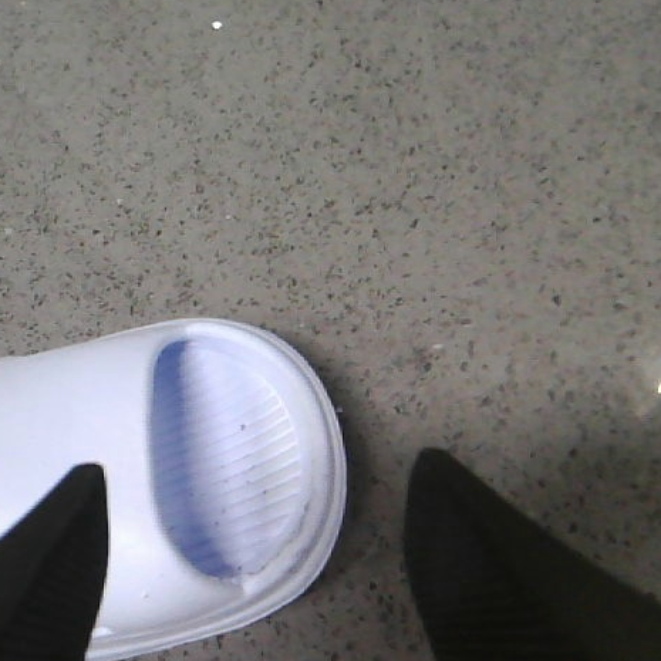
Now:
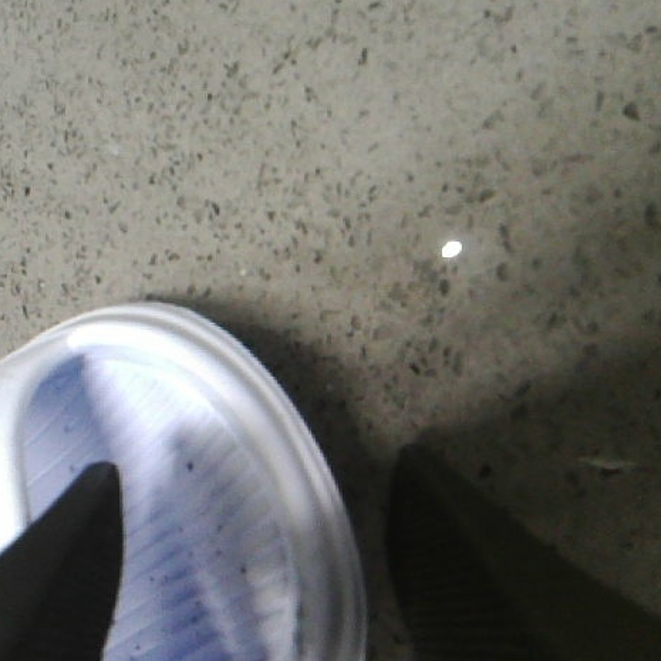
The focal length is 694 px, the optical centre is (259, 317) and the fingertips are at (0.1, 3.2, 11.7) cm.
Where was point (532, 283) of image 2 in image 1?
[479, 377]
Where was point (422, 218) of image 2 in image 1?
[425, 324]
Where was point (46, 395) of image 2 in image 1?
[163, 357]
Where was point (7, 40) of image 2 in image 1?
[174, 133]
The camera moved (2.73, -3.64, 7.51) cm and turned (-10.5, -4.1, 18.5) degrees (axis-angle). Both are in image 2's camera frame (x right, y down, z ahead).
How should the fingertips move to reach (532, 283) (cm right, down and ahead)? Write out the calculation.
Match in image 1: (479, 377)
Lens distortion: small
Without the rotation = (479, 377) rotated by (10.5, 4.1, -18.5) degrees = (524, 167)
Parallax in y = 167 - 283 = -116 px
Pixels from centre = 167 - 317 = -150 px
Depth = (focal length · move down - pixels from centre · move ahead) / parallax = (694 · (-3.64) - (-150) · 7.51) / (-116) = (-2526.16 - (-1126.5)) / (-116) = -1399.66 / (-116) = 12.1 cm
Right of the camera = (x - centre x) · depth / focal length = (532 - 259) · 12.1 / 694 = 4.8 cm
Down from the camera = (y - centre y) · depth / focal length = (283 - 317) · 12.1 / 694 = -0.6 cm
From the fingertips = (right, down, depth) - fingertips = (4.8, -0.6, 12.1) - (0.1, 3.2, 11.7) = (4.7, -3.8, 0.4) cm
Would closing now pinch that exact spot? no
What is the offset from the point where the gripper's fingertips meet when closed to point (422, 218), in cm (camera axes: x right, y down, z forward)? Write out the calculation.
Match in image 1: (425, 324)
Lens distortion: small
Without the rotation = (425, 324) rotated by (10.5, 4.1, -18.5) degrees = (455, 133)
Parallax in y = 133 - 218 = -85 px
Pixels from centre = 133 - 317 = -184 px
Depth = (focal length · move down - pixels from centre · move ahead) / parallax = (694 · (-3.64) - (-184) · 7.51) / (-85) = (-2526.16 - (-1381.84)) / (-85) = -1144.32 / (-85) = 13.5 cm
Right of the camera = (x - centre x) · depth / focal length = (422 - 259) · 13.5 / 694 = 3.2 cm
Down from the camera = (y - centre y) · depth / focal length = (218 - 317) · 13.5 / 694 = -1.9 cm
From the fingertips = (right, down, depth) - fingertips = (3.2, -1.9, 13.5) - (0.1, 3.2, 11.7) = (3.1, -5.1, 1.8) cm
Would closing now pinch that exact spot? no
